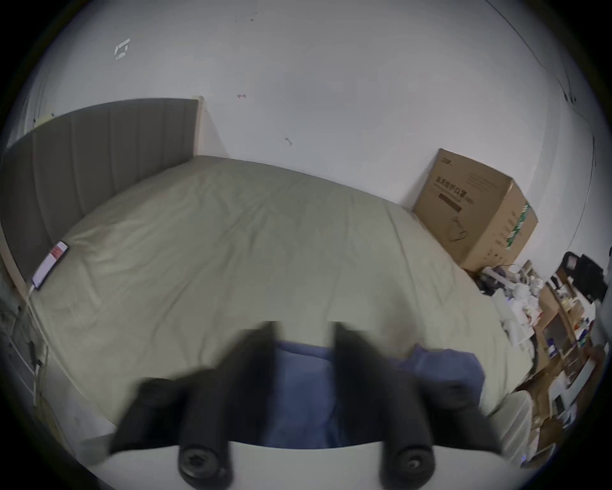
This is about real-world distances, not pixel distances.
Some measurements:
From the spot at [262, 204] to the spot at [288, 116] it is 66cm.
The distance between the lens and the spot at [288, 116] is 85cm.
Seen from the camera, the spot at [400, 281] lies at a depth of 44cm.
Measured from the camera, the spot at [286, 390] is 18cm away.
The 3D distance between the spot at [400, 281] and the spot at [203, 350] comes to 46cm.
